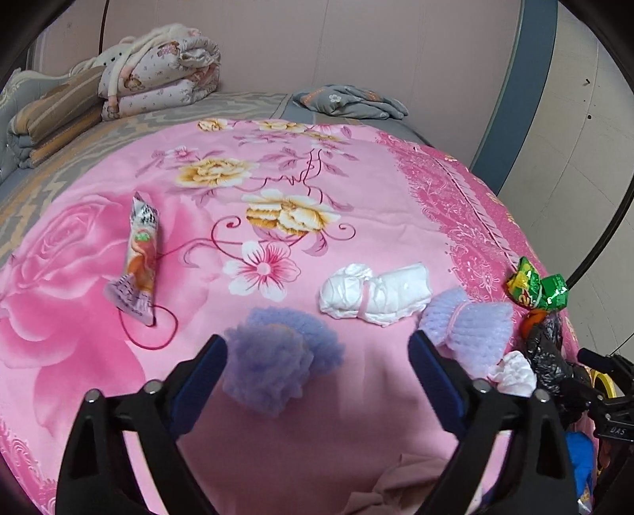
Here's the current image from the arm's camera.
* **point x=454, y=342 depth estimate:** 15.0 cm
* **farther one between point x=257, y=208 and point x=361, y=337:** point x=257, y=208
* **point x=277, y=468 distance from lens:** 10.0 cm
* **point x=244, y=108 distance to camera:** 81.4 cm
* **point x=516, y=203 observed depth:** 98.1 cm
